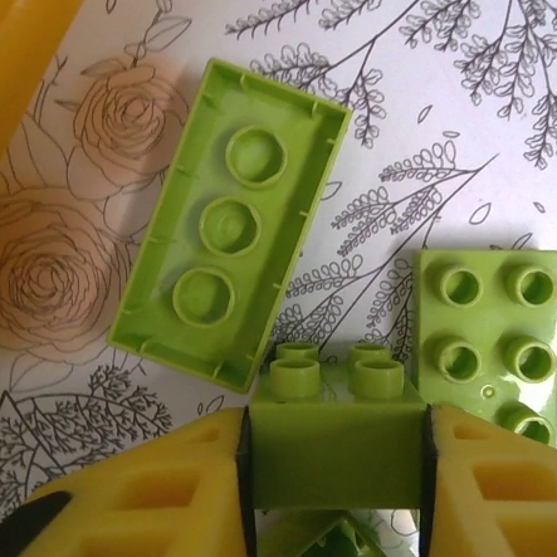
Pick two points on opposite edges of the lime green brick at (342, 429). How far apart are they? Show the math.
True size ≈ 3.0 cm
Opposite edges: (253, 431), (422, 428)
Apparent size = √((422 − 253)² + (431 − 428)²) = 169 px
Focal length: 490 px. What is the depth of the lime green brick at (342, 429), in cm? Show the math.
Depth = focal length × true size / apparent size = 490 × 3.0 / 169 = 8.7 cm
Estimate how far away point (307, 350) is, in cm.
10.5
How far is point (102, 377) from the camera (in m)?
0.12
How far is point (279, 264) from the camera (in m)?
0.11
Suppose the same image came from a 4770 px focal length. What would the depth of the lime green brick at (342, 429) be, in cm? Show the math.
Depth = focal length × true size / apparent size = 4770 × 3.0 / 169 = 84.7 cm
